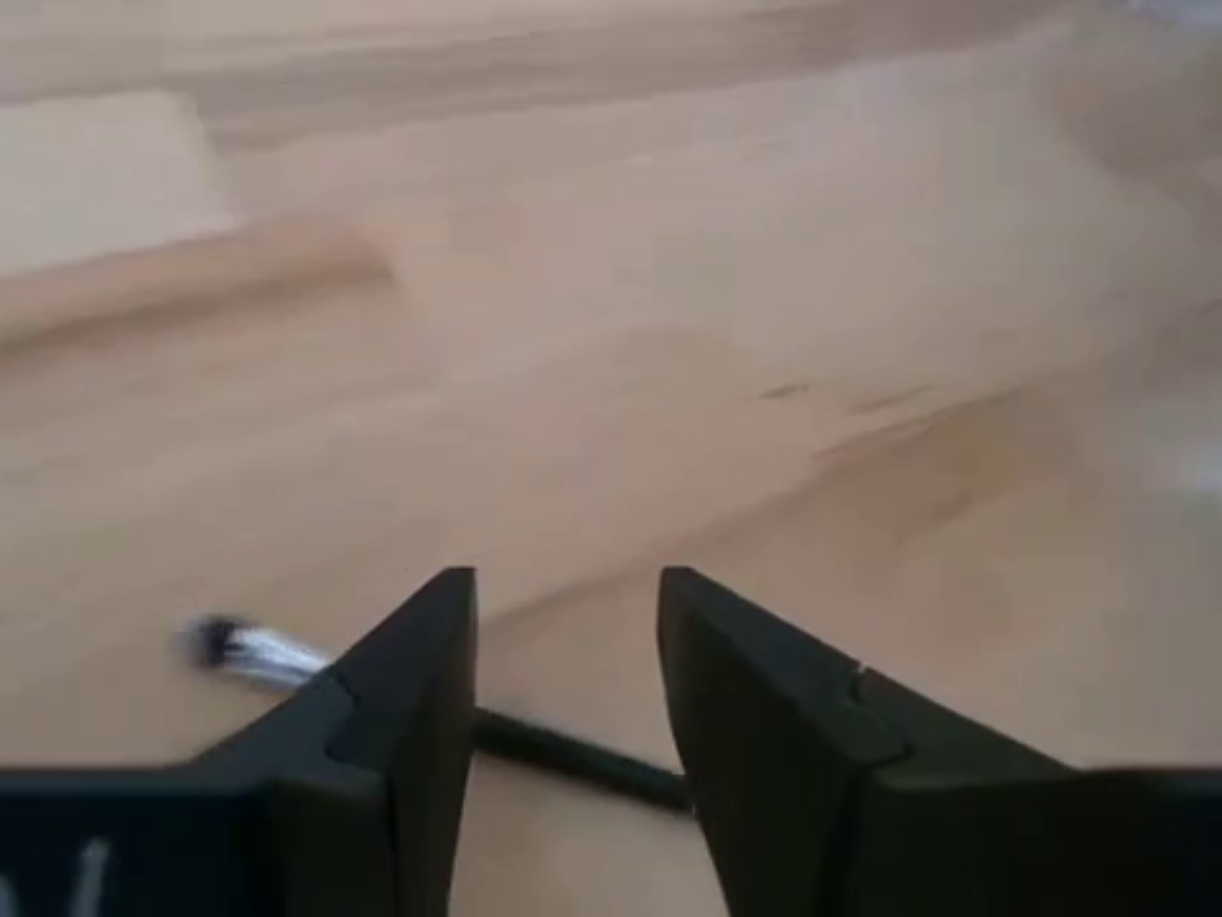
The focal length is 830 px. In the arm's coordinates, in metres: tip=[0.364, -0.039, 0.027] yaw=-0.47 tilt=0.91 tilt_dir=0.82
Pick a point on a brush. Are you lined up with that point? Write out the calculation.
Brush: at (551, 750)
Where the gripper would land if lowered straight down: (490, 675)
Error right in the image ~ 0.009 m
Error up in the image ~ -0.012 m
Image right, in the arm's axes = (cos(yaw), sin(yaw)) = (cos(-0.47), sin(-0.47)) = (0.892, -0.453)
Image up, in the arm's axes = (-sin(yaw), cos(yaw)) = (0.453, 0.892)
Move = error right * image right + error up * image up = 0.009 * (0.892, -0.453) + (-0.012) * (0.453, 0.892) = (0.003, -0.015) m
Target = tip + move = (0.364, -0.039) + (0.003, -0.015) = (0.367, -0.054) m
Length of the move = sqrt(0.003**2 + (-0.015)**2) = 0.015 m
Lined up (within 0.02 m)? 0.015 < 0.02, so yes
